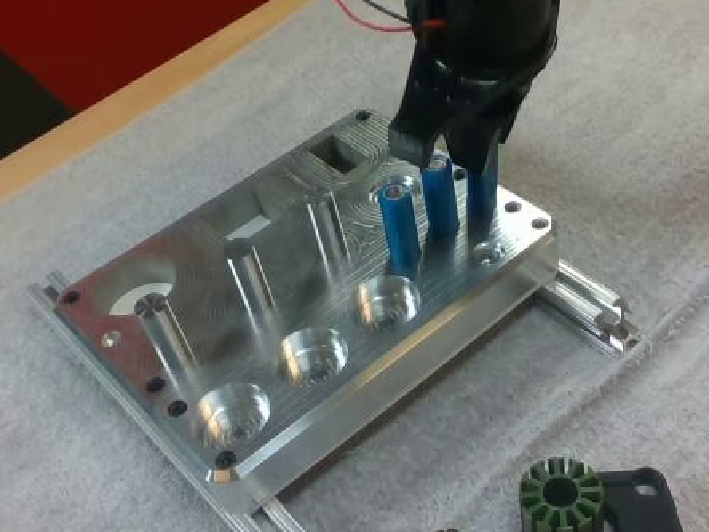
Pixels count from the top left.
Of point (626,107) and point (502,333), the shallower in depth is point (502,333).
Ranking point (596,87) and point (128,285) by depth, the farther comes out as point (596,87).
Looking through the camera, point (510,202) is about 55.6 centimetres away.
Of point (130,451) and point (53,71), the more remote from the camera is point (53,71).
